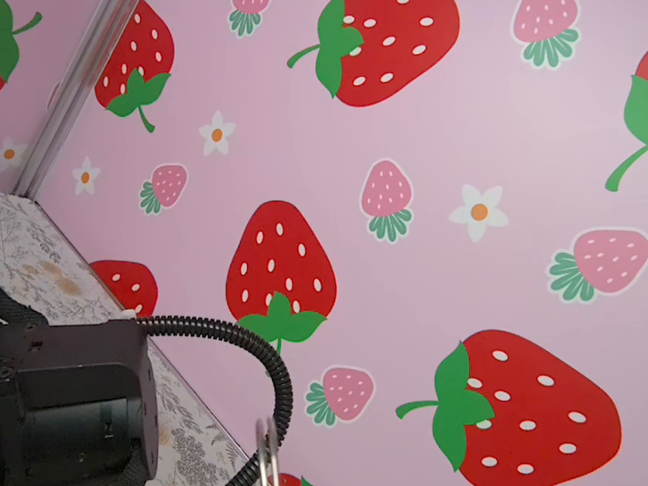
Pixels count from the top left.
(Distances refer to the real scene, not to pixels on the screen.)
distance between pixel (252, 407) and pixel (78, 310): 27.1cm
estimated depth of pixel (624, 408): 55.1cm
depth reading for pixel (313, 354): 68.3cm
